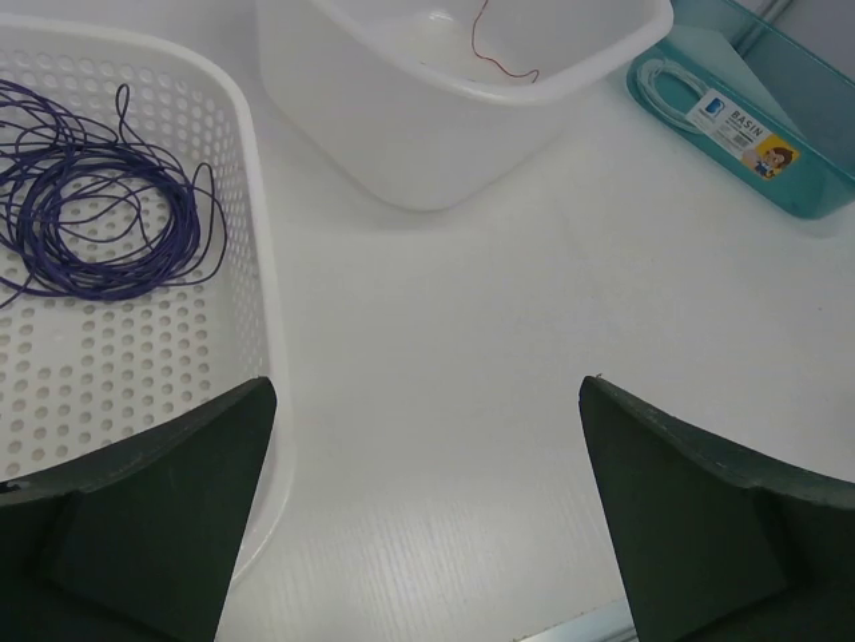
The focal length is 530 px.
In the actual world, the teal bin located at (726,86) is how far from the label located at (738,133) in inches? Just the number.
2.2
Length of the label located at (738,133) (longest side) in inches? Just the number.
4.9
